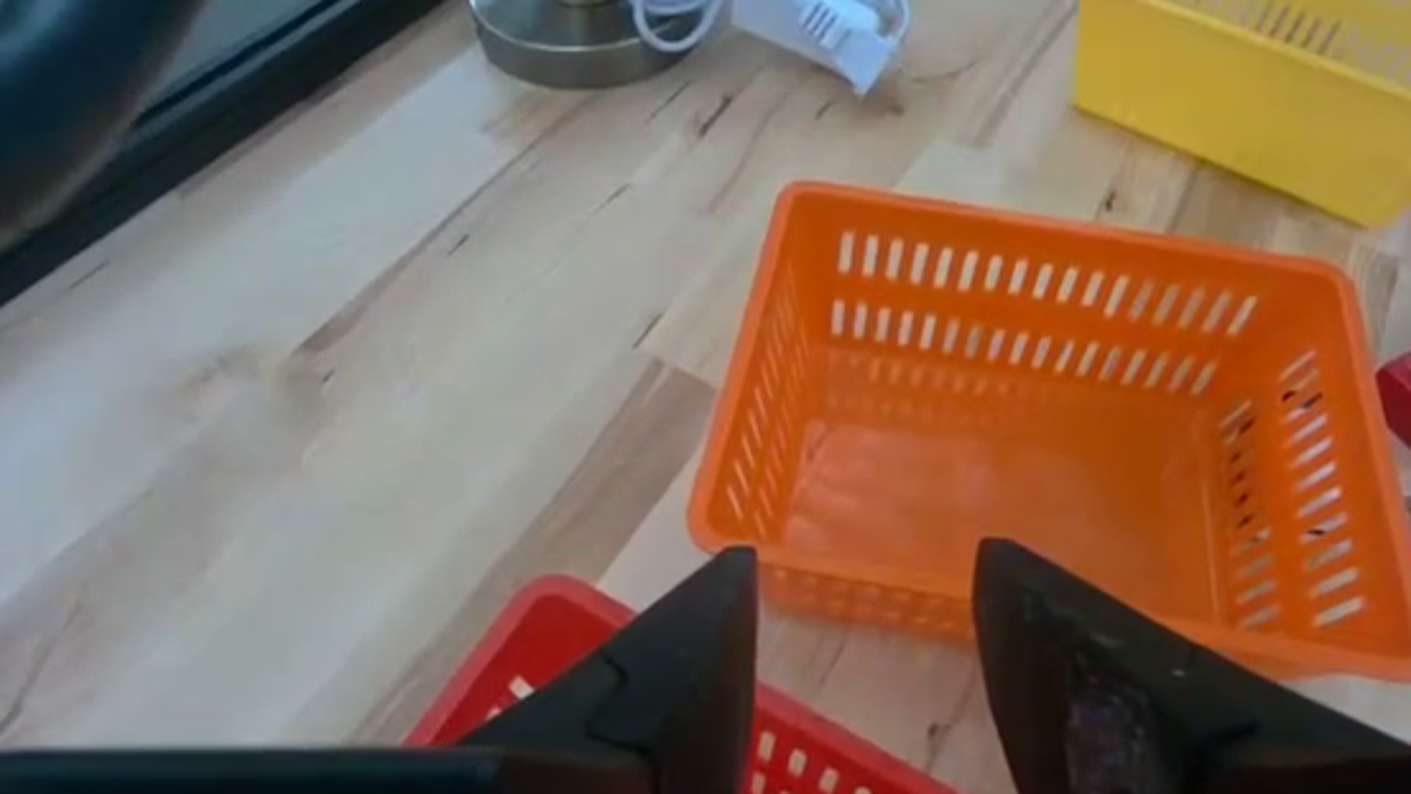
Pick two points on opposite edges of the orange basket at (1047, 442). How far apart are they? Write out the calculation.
Real size ≈ 15.2 cm
Edges: (726, 385), (1399, 490)
Apparent size = √((1399 - 726)² + (490 - 385)²) = 681 px
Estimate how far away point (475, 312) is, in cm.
27.6
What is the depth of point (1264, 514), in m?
0.216
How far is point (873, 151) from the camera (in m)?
0.325
